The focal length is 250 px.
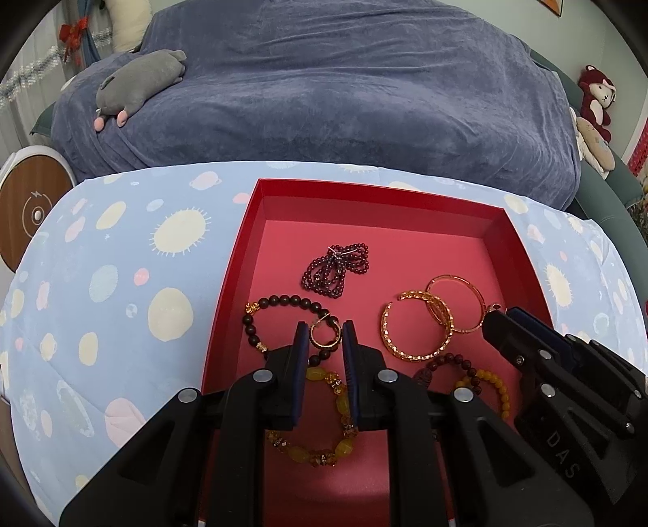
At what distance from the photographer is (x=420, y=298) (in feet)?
0.630

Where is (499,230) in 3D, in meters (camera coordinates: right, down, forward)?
(0.178, -0.034, 0.208)

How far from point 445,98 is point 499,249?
2.617ft

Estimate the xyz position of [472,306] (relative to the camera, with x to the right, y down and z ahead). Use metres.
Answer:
(0.131, 0.038, 0.192)

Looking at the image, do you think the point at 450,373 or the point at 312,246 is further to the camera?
the point at 312,246

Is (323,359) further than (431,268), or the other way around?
(431,268)

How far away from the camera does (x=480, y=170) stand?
65.8 cm

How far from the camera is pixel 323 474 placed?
0.381ft

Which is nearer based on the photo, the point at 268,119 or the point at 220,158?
the point at 268,119

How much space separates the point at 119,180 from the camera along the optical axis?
0.915 feet

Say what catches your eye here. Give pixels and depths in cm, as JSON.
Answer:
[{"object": "gold earring", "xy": [324, 335], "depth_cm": 17.3}]

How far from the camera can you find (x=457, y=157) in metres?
0.642

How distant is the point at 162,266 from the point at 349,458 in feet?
0.725

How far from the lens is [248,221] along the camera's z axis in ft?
0.572

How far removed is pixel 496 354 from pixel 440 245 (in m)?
0.118

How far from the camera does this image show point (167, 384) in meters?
0.141

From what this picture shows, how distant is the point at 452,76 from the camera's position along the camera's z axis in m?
0.698

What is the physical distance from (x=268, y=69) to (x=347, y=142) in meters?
0.527
